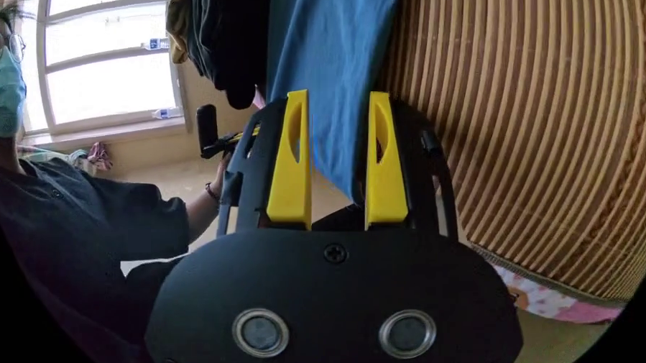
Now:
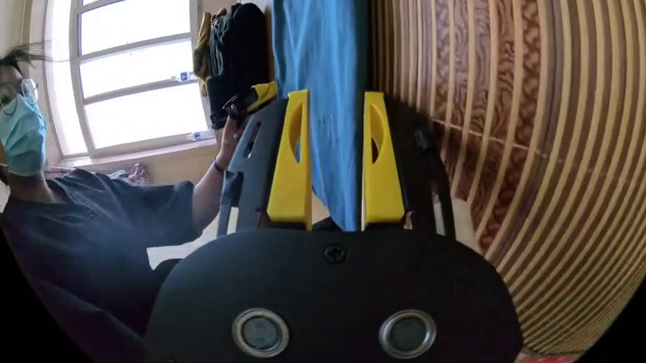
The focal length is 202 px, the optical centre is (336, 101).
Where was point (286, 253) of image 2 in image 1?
on the gripper
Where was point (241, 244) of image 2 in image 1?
on the gripper
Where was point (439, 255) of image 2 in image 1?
on the gripper
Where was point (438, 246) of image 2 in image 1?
on the gripper
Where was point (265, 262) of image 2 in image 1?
on the gripper
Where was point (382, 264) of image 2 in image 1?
on the gripper
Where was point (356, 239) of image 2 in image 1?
on the gripper
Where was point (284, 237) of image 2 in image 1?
on the gripper
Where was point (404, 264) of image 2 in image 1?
on the gripper
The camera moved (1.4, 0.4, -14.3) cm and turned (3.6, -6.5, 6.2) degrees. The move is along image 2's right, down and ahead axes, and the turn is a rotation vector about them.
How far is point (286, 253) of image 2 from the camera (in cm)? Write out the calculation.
Match in image 1: it moves with the camera, so can't triangulate
Depth ≈ 4.4 cm
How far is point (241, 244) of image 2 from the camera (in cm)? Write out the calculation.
Match in image 1: it moves with the camera, so can't triangulate
Depth ≈ 4.4 cm
